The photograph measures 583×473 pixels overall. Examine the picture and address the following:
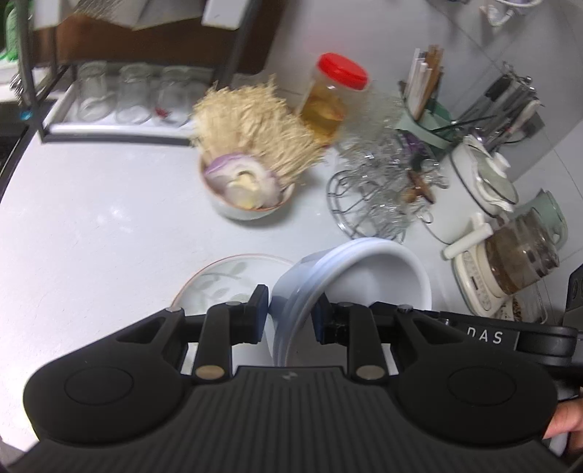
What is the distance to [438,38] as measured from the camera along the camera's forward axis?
15.28 inches

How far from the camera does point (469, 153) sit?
421 mm

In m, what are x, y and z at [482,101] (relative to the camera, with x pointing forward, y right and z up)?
(0.478, 0.454, 0.303)

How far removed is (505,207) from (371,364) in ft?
1.690

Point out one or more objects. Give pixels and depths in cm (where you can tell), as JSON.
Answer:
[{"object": "white countertop", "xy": [90, 225], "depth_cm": 26.7}, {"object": "glass kettle", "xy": [521, 255]}, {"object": "utensil holder", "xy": [427, 114]}, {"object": "red-lidded pickle jar", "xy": [328, 98], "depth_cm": 42.4}]

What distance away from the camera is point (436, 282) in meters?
0.468

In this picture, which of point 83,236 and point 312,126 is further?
point 312,126

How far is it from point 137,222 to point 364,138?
14.77 inches

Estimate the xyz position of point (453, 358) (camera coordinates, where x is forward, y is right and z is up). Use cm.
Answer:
(5.8, 4.4, -3.5)

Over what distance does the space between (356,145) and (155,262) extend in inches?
13.70

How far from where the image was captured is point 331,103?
43.1 centimetres

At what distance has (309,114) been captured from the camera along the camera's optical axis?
452mm

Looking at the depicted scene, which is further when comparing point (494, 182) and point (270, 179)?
point (494, 182)

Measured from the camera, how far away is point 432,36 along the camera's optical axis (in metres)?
0.385

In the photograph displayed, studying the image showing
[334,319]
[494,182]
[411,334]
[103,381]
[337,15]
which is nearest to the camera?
[103,381]

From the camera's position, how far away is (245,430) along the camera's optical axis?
42 mm

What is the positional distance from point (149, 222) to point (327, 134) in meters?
0.344

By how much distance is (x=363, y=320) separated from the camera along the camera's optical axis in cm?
9.2
